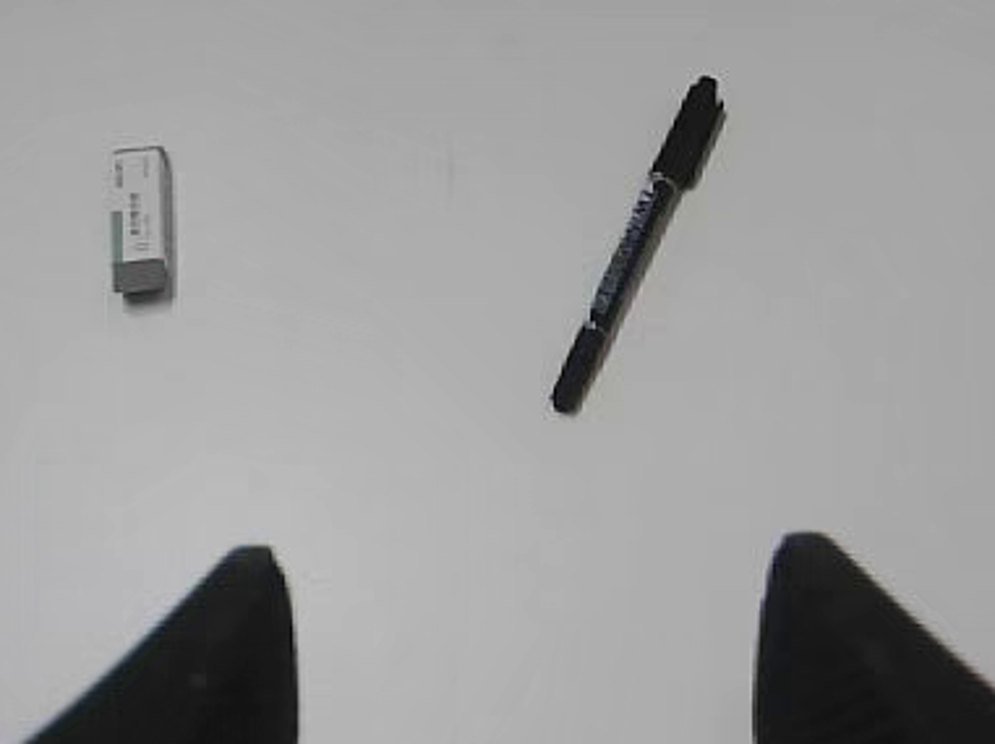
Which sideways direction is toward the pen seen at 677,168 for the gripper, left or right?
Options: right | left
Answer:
right
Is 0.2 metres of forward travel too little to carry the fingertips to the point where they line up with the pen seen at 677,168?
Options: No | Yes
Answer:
Yes
